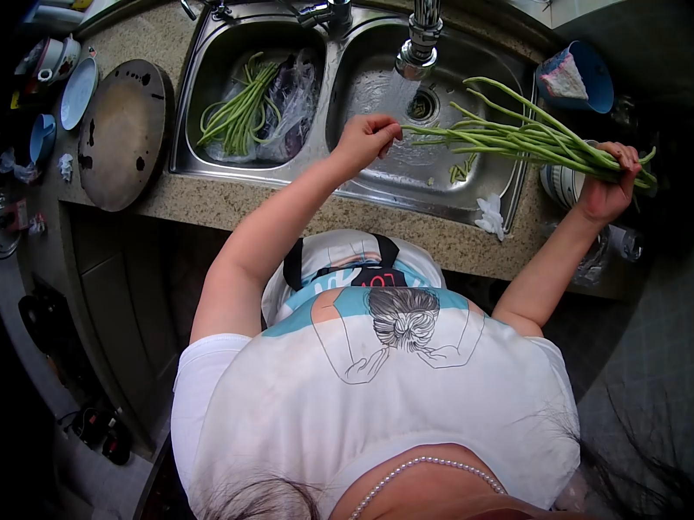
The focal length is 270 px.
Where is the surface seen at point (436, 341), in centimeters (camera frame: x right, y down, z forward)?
(7.3, 6.9, 20.7)

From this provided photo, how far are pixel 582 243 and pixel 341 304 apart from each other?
308 millimetres

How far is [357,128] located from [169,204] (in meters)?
0.447

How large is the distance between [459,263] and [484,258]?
0.063 meters

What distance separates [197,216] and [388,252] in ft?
1.331

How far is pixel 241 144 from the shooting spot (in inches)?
20.59

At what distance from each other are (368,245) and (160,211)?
48.5 centimetres

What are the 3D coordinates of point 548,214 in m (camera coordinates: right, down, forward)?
(0.466, -0.104, 0.485)

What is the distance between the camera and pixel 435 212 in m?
0.526

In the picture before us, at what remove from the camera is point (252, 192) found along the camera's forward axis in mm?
488

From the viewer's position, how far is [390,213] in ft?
1.637

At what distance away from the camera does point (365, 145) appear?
1.093 feet

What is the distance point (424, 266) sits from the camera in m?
0.412

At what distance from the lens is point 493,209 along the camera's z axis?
50.8cm

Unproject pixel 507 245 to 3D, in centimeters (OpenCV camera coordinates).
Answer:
(35.4, -3.1, 51.7)

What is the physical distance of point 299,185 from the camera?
1.036 ft

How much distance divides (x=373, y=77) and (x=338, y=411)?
2.327 feet

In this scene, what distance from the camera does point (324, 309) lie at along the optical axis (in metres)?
0.215
